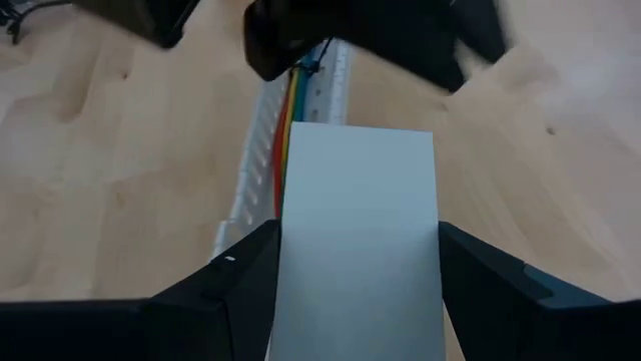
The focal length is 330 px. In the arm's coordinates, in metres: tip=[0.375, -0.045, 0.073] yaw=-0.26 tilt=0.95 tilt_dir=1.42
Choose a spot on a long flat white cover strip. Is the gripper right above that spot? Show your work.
Long flat white cover strip: pixel (357, 201)
Where the gripper would land: (354, 236)
Gap right in the picture ≈ 0.002 m
Gap up in the picture ≈ 0.010 m
Picture right, in the arm's axes = (cos(yaw), sin(yaw)) = (cos(-0.26), sin(-0.26)) = (0.966, -0.257)
Picture up, in the arm's axes = (-sin(yaw), cos(yaw)) = (0.257, 0.966)
Move = gap right × picture right + gap up × picture up = 0.002 × (0.966, -0.257) + 0.010 × (0.257, 0.966) = (0.005, 0.009) m
Goal = tip + move = (0.375, -0.045) + (0.005, 0.009) = (0.380, -0.036) m
Distance to move = √(0.005² + 0.009²) = 0.010 m
Lined up (within 0.02 m)? 0.010 < 0.02, so yes
